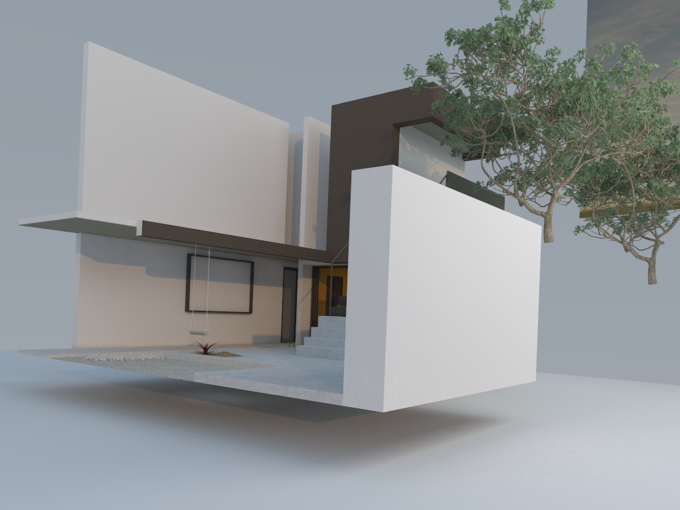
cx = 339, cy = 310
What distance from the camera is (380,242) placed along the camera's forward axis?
564 centimetres

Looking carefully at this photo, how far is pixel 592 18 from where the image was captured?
22.2 metres

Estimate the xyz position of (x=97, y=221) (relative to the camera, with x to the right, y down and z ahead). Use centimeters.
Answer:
(-389, -143, 943)

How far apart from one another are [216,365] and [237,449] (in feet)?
10.0

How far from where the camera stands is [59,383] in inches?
441

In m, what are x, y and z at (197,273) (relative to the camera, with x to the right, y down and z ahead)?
(-3.21, -0.84, 13.21)

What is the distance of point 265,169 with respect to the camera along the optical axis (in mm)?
14850

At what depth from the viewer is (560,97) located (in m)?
9.73

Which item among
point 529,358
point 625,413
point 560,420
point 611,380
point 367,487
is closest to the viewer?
point 367,487

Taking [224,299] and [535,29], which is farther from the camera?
[224,299]

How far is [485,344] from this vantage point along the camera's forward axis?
740cm

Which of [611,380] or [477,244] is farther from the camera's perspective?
[611,380]

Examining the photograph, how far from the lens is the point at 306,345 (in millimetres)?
10705

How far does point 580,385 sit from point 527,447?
8004 mm

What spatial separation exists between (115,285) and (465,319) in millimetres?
7613

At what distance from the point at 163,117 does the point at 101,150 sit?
171 centimetres

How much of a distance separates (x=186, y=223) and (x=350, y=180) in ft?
12.6

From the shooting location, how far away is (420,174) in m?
13.9

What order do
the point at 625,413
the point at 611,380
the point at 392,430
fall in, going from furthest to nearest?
the point at 611,380, the point at 625,413, the point at 392,430

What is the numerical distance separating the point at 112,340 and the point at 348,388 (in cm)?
740

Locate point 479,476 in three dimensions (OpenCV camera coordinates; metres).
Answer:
(1.38, 1.65, 5.82)

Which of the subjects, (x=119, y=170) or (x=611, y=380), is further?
(x=611, y=380)

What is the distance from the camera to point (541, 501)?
5.09 metres
